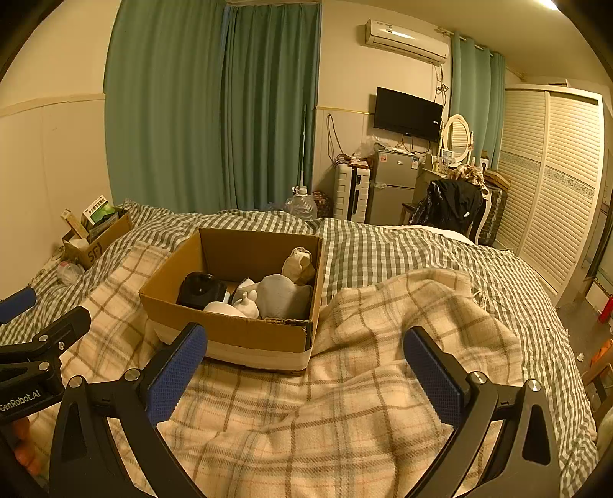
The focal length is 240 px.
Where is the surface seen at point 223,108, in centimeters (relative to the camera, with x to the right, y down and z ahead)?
(-81.7, -145.7, 189.6)

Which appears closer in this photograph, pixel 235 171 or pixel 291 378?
pixel 291 378

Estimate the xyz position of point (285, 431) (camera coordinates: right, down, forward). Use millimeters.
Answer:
(-21, 176, 190)

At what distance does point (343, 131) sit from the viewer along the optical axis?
206.5 centimetres

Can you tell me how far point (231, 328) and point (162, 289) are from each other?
136 mm

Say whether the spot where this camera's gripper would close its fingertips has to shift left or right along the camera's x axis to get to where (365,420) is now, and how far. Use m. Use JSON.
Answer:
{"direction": "right", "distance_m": 0.055}

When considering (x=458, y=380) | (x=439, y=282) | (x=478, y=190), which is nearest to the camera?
(x=458, y=380)

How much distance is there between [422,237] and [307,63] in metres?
2.245

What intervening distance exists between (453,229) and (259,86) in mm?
2126

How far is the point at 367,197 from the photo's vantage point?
6.419 feet

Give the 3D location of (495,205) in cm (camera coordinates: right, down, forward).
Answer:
(205.5, -55.5, 191.4)

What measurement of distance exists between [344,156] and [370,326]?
200.8cm

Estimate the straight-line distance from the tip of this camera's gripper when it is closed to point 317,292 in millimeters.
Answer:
148

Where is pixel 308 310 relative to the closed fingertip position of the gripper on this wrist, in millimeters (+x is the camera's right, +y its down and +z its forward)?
(2, 37, 192)

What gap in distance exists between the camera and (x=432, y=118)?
186.8cm

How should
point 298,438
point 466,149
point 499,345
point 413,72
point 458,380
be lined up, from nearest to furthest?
point 458,380 < point 298,438 < point 499,345 < point 413,72 < point 466,149

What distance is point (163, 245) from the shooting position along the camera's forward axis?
1.389 ft

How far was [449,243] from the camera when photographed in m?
0.521

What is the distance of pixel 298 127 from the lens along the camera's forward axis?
2.097m

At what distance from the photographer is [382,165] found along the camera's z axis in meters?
1.854

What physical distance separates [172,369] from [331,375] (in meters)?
0.243

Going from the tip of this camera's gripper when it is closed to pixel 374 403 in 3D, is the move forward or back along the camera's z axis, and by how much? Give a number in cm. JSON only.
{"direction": "forward", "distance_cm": 6.9}

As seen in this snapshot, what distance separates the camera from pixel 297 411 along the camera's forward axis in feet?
0.724

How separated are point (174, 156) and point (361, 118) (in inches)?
67.84

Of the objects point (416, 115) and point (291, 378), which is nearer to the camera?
point (291, 378)

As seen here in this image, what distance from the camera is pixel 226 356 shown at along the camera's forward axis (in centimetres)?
26.1
